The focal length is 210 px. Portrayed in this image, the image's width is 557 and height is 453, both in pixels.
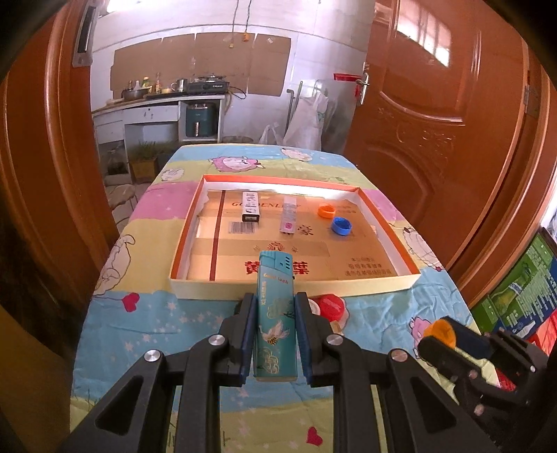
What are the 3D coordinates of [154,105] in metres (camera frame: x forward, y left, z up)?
(1.178, 0.931, 1.048)

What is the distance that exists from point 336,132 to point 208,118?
3.379ft

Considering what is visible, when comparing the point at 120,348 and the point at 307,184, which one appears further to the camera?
the point at 307,184

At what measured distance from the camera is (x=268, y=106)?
68.67 inches

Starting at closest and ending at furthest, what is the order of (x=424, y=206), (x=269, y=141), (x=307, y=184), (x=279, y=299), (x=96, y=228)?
(x=279, y=299) < (x=96, y=228) < (x=307, y=184) < (x=424, y=206) < (x=269, y=141)

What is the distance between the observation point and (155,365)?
0.060 metres

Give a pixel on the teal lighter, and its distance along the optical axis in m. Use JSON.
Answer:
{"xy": [274, 314], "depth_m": 0.115}

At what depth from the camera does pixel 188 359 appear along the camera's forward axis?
6.6cm

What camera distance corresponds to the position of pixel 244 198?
33.5cm

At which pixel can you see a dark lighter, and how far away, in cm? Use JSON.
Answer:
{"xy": [251, 207], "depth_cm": 31.4}

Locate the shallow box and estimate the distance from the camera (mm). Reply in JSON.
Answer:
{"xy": [348, 286], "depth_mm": 219}

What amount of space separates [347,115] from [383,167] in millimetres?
895

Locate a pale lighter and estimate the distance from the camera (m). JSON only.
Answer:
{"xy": [288, 218], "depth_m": 0.290}

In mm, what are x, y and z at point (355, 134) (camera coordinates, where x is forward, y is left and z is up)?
(954, -413, 565)

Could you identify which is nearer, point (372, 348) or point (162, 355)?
point (162, 355)

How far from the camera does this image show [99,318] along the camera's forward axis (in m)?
0.159

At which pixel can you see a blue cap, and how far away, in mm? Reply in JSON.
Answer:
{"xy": [341, 225], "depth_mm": 329}

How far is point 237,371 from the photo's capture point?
0.223ft

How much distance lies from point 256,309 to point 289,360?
3.5cm

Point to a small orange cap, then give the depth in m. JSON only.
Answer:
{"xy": [326, 211], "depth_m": 0.362}

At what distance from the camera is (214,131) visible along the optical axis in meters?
1.526

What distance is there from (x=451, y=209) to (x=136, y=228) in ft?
2.546

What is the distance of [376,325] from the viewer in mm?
210
